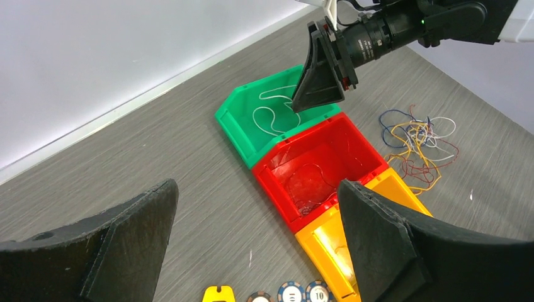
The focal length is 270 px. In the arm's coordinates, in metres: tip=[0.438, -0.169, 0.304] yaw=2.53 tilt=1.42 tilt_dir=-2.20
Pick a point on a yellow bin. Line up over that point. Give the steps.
Yellow bin: pixel (388, 185)
Where the gripper would land: (235, 266)
Offset right in the image ≈ 0.234 m
Offset up in the image ≈ 0.117 m
Image right, in the arm's axes = (cos(yaw), sin(yaw)) = (cos(2.53), sin(2.53)) = (-0.819, 0.574)
Image up, in the arm's axes = (-sin(yaw), cos(yaw)) = (-0.574, -0.819)
Move = offset right × image right + offset up × image up = 0.234 × (-0.819, 0.574) + 0.117 × (-0.574, -0.819) = (-0.259, 0.038) m
New position = tip + move = (0.438, -0.169) + (-0.259, 0.038) = (0.179, -0.131) m
Distance to move = √((-0.259)² + 0.038²) = 0.262 m
Lined up before moving (within 0.02 m)? 0.262 ≥ 0.02, so no
